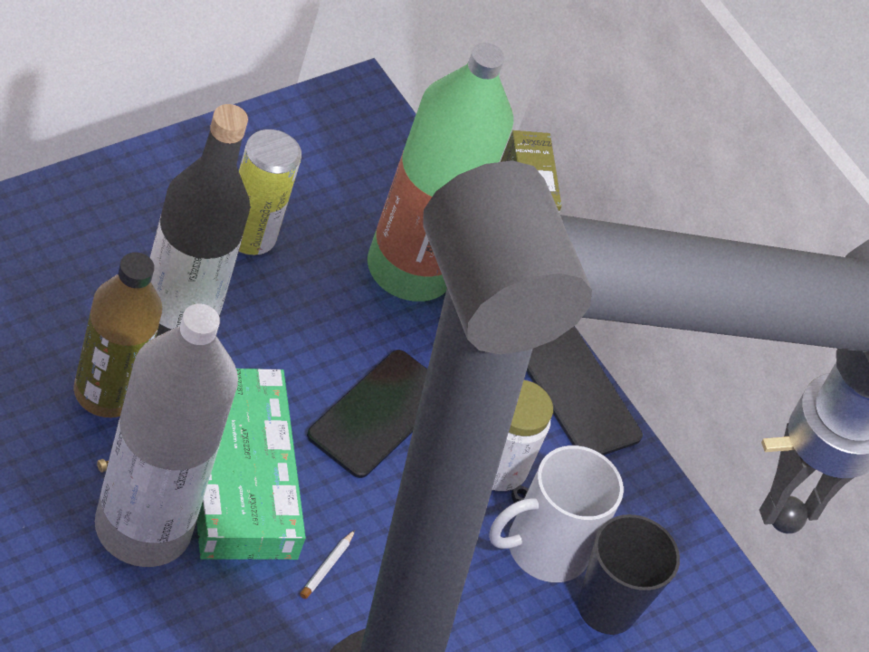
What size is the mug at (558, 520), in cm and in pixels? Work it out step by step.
True span: about 13.0 cm
Edge pixels: (521, 568), (607, 459)
Apparent span = sqrt((607 - 521)^2 + (568 - 459)^2) = 139 px
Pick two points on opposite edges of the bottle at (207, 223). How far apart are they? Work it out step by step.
True span: about 7.5 cm
Edge pixels: (161, 212), (243, 232)
Apparent span = sqrt((243 - 161)^2 + (232 - 212)^2) = 84 px
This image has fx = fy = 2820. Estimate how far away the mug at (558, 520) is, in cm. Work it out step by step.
Depth = focal length * true span / apparent span = 2820 * 13.0 / 139 = 263.7 cm
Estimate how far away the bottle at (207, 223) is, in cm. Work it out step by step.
Depth = focal length * true span / apparent span = 2820 * 7.5 / 84 = 251.8 cm
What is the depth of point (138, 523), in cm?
244.9
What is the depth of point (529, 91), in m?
3.918
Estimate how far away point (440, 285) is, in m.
2.746
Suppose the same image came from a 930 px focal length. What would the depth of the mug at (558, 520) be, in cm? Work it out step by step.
Depth = focal length * true span / apparent span = 930 * 13.0 / 139 = 87.0 cm
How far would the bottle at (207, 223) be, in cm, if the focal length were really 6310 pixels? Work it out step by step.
Depth = focal length * true span / apparent span = 6310 * 7.5 / 84 = 563.4 cm
